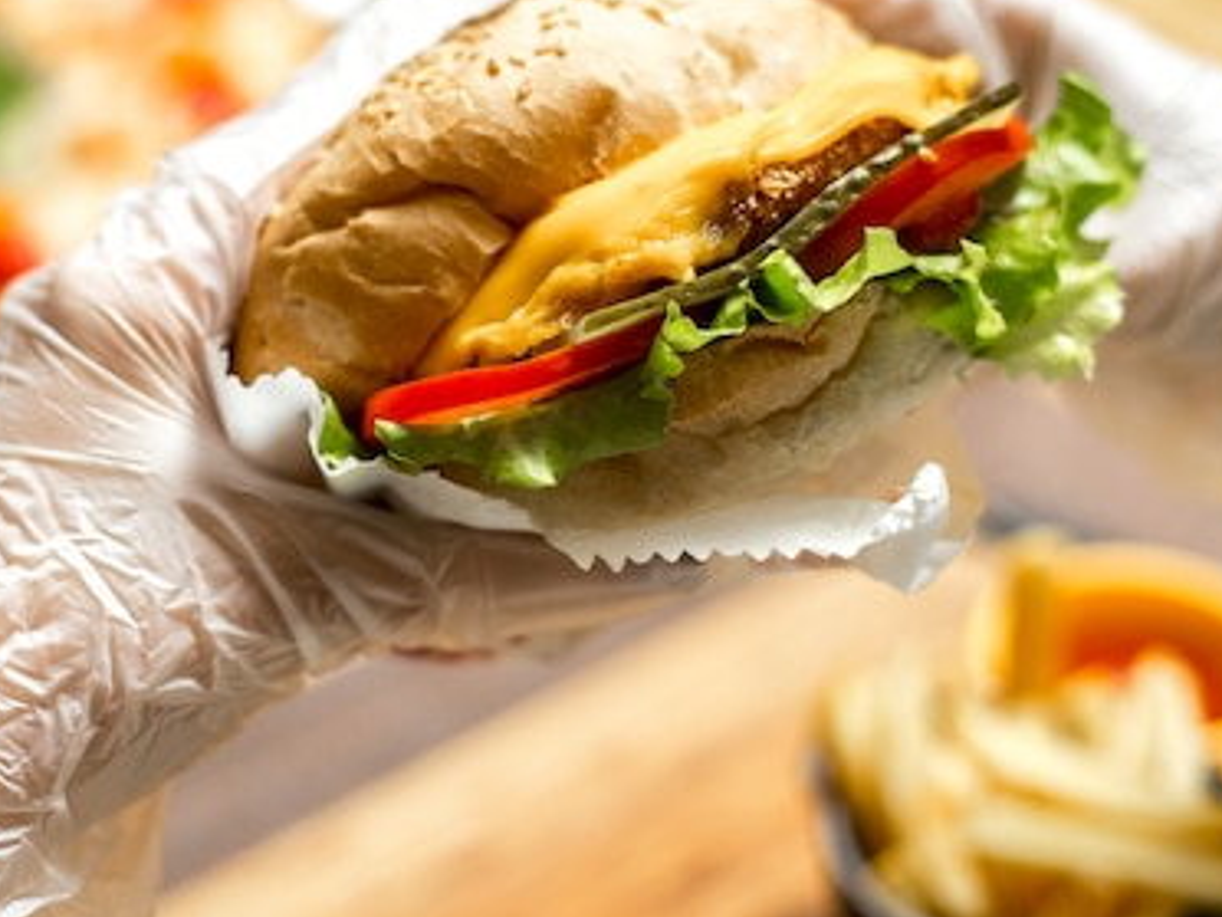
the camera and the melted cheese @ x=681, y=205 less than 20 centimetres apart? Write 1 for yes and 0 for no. 0
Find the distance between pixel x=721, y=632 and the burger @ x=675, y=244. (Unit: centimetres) Around 22 centimetres
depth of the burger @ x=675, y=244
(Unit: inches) Around 20 inches
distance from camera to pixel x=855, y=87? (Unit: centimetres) Around 52 centimetres
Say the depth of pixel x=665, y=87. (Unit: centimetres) Around 52 centimetres
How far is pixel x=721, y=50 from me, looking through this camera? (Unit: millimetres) Around 529 millimetres
